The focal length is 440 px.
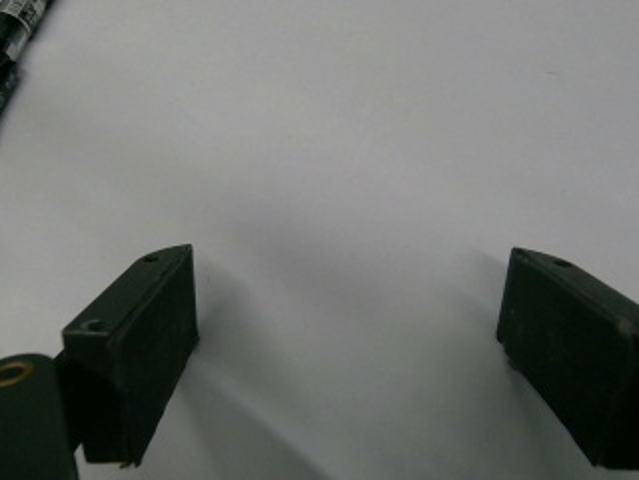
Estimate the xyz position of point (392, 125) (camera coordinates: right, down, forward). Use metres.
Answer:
(0.023, -0.036, 0.136)

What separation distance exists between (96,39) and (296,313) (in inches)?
5.03

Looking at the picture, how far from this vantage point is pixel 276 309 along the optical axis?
0.344 feet

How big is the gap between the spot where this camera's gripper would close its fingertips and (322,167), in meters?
0.031

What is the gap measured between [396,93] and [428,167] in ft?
0.104

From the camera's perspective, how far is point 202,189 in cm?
12.2

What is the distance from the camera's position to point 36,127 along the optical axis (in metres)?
0.133

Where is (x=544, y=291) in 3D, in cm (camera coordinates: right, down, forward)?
(4.0, 0.9, 7.8)

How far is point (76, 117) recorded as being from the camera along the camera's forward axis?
135 millimetres

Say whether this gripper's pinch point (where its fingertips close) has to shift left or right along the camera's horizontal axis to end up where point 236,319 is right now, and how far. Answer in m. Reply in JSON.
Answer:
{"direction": "left", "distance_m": 0.025}

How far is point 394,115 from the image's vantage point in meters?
0.138

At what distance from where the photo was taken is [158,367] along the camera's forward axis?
69mm

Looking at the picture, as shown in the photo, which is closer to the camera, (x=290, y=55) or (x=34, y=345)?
(x=34, y=345)

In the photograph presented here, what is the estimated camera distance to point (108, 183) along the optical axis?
11.3 centimetres

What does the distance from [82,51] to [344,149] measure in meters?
0.102

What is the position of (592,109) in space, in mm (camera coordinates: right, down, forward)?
(87, -42, 141)

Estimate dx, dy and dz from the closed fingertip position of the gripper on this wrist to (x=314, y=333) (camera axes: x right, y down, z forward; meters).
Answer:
(-0.006, 0.015, -0.011)

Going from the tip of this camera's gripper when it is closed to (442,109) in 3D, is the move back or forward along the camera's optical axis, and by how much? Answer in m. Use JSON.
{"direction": "forward", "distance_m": 0.027}

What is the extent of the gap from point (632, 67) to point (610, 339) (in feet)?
0.437

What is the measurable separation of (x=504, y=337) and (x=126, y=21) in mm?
166

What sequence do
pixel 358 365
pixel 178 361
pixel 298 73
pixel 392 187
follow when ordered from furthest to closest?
1. pixel 298 73
2. pixel 392 187
3. pixel 358 365
4. pixel 178 361

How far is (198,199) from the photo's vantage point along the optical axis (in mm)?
116

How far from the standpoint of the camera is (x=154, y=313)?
68 mm

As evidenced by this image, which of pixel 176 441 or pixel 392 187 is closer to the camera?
pixel 176 441

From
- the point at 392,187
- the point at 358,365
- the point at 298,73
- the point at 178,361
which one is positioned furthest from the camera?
the point at 298,73

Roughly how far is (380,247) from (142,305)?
0.216ft
